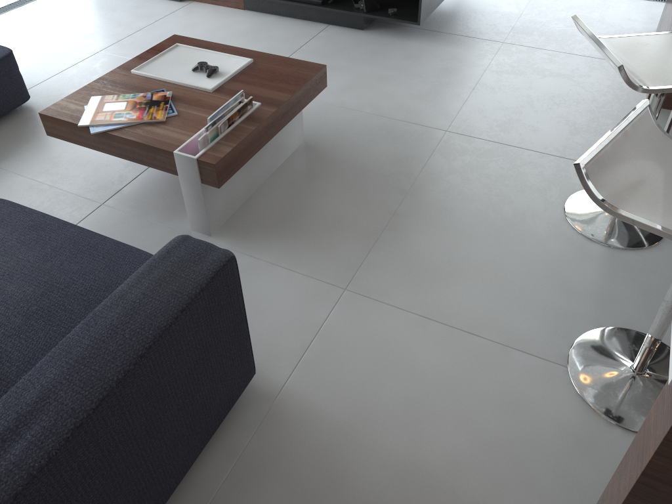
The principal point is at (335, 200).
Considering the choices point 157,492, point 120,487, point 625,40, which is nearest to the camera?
point 120,487

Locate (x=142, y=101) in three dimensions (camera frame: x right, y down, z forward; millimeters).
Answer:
(-731, -373, 2185)

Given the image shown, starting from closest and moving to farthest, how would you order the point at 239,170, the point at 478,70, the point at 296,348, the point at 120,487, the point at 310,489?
the point at 120,487 → the point at 310,489 → the point at 296,348 → the point at 239,170 → the point at 478,70

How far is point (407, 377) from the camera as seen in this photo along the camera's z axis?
1.63m

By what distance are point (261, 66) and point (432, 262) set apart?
1.10 m

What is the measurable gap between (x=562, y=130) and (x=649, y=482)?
1.94 m

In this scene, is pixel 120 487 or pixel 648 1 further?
pixel 648 1

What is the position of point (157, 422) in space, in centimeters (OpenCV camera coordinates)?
(-37, 47, 122)

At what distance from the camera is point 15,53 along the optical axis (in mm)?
3398

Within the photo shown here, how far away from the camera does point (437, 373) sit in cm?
164

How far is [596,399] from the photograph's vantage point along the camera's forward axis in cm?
156

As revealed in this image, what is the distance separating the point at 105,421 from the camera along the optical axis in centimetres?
106

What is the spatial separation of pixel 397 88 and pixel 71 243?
1845 millimetres

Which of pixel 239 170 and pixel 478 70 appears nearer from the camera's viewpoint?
pixel 239 170

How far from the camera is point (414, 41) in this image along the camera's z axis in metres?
3.44

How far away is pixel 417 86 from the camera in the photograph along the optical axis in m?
2.99

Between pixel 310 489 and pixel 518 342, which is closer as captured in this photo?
pixel 310 489

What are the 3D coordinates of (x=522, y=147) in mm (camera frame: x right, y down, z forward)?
(817, -232, 2536)

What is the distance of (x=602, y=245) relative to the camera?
6.69ft

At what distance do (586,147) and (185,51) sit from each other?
71.0 inches

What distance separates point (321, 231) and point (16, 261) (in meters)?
0.98

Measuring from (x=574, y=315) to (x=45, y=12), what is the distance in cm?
379

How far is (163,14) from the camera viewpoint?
12.6ft
